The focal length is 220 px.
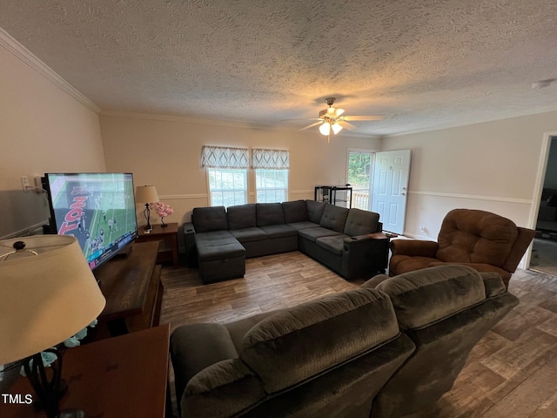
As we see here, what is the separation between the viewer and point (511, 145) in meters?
3.47

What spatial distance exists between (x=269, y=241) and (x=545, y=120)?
174 inches

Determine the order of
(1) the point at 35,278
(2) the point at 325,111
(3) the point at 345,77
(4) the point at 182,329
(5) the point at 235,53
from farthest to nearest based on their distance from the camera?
(2) the point at 325,111
(3) the point at 345,77
(5) the point at 235,53
(4) the point at 182,329
(1) the point at 35,278

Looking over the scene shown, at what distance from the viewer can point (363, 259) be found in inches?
120

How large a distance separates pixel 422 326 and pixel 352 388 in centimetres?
42

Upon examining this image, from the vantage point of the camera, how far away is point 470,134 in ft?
12.9

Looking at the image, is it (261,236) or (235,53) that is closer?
(235,53)

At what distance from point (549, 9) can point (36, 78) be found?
3.57m

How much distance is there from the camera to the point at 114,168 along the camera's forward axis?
3465mm

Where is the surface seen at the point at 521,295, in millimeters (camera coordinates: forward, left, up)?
(2668, -2944, -1048)

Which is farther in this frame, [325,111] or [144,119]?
[144,119]

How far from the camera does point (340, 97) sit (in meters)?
2.73

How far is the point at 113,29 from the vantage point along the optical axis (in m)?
1.42

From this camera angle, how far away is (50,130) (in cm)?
201

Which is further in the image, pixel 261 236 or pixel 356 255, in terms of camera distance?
pixel 261 236

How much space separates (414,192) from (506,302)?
4.33 m

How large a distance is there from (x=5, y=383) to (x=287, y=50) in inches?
89.8

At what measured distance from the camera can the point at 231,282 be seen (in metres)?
2.99

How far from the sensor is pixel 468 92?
254 centimetres

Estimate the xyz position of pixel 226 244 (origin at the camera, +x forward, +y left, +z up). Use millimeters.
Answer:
(3193, 750, -511)

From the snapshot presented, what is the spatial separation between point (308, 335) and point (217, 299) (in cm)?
215

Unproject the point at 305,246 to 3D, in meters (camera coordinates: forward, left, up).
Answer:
(3.93, -0.47, -0.66)

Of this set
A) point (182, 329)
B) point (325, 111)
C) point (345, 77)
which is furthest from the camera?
point (325, 111)
